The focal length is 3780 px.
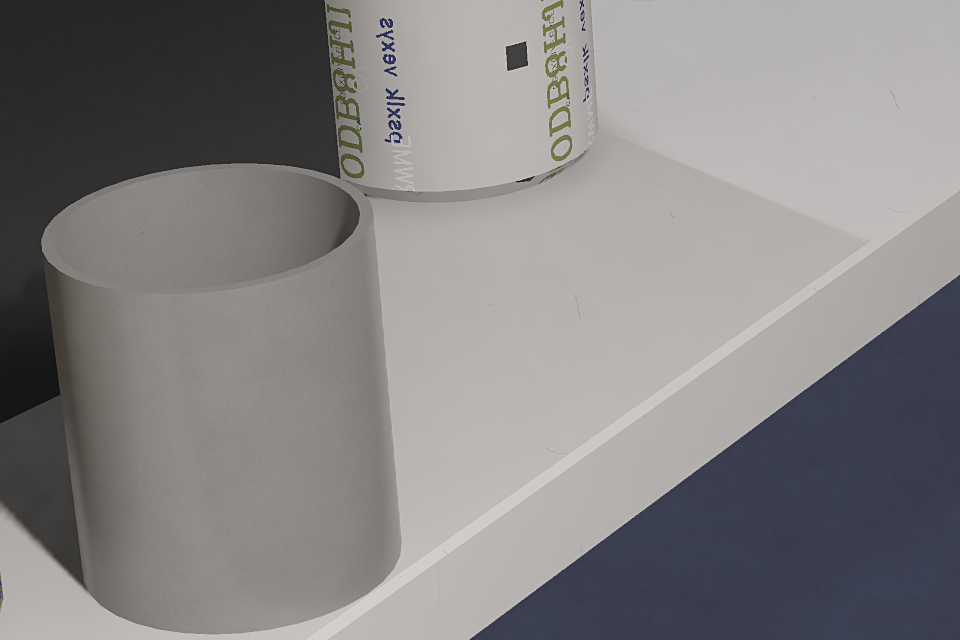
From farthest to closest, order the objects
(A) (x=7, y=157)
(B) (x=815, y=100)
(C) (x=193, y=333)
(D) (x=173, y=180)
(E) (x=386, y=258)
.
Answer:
(B) (x=815, y=100), (E) (x=386, y=258), (A) (x=7, y=157), (D) (x=173, y=180), (C) (x=193, y=333)

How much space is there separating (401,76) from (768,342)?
14.1cm

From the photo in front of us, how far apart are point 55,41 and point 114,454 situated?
0.486 feet

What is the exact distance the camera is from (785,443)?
2.513m

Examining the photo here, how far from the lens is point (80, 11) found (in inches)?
37.97

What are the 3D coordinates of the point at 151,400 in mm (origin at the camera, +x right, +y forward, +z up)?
(-73, 844, -18)

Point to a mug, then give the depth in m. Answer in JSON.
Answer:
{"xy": [225, 396], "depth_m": 0.841}

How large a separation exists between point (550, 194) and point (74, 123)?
17.5cm

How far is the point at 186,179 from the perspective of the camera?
0.897m

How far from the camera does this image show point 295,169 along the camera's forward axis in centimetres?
89.3

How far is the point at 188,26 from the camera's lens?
99.4cm

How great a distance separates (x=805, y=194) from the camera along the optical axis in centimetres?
108.1

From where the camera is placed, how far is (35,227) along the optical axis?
970 millimetres

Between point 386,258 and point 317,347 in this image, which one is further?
point 386,258

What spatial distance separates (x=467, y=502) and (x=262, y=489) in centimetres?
8.1

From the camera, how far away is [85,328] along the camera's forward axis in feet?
2.776

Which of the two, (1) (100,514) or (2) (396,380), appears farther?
(2) (396,380)

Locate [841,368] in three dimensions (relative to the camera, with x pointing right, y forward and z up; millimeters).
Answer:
(250, 2613, -34)
